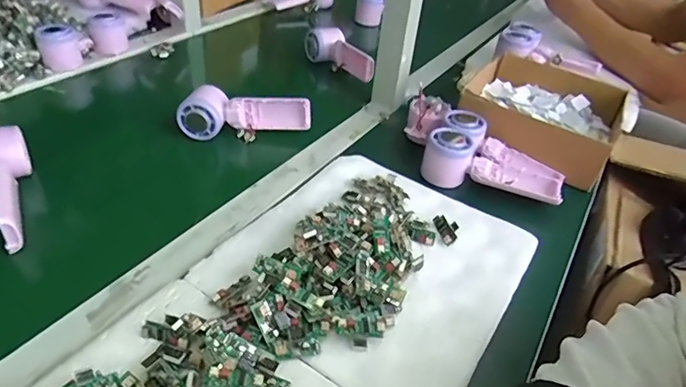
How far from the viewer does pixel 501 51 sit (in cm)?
77.0

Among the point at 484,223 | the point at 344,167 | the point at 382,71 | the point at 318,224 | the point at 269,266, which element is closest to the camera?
the point at 269,266

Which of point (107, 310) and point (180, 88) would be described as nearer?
point (107, 310)

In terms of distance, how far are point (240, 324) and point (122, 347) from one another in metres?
0.089

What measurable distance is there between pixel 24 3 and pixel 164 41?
205mm

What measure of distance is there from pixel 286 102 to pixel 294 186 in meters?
0.121

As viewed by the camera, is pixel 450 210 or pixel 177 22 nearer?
pixel 450 210

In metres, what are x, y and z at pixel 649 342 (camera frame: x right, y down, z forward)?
(0.214, 0.104, 0.333)

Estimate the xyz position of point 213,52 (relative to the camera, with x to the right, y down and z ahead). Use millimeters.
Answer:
(-259, -282, 953)

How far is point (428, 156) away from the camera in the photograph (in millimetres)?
573

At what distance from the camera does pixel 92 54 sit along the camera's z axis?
2.549ft

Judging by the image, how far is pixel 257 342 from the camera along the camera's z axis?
0.368 metres

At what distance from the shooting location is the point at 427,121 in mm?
631

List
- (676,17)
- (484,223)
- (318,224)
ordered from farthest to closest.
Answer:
1. (676,17)
2. (484,223)
3. (318,224)

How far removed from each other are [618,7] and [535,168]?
670mm

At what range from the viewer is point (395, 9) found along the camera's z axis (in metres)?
0.644

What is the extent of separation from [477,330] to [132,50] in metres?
0.713

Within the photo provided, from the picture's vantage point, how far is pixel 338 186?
55.0cm

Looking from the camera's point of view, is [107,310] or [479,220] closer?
[107,310]

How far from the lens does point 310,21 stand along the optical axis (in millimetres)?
1057

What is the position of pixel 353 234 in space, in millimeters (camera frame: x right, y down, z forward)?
(10, 38, 440)

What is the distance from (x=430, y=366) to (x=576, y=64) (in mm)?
634

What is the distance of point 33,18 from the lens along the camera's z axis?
28.57 inches
